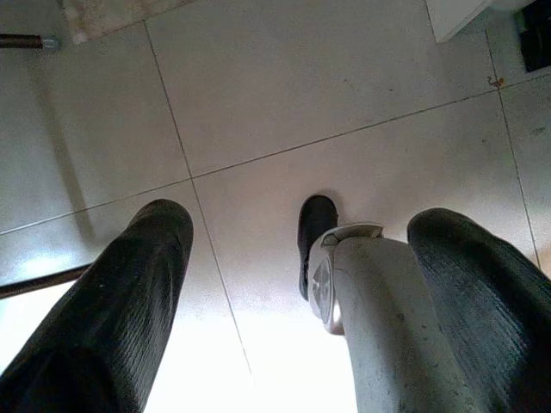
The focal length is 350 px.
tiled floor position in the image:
(x=283, y=104)
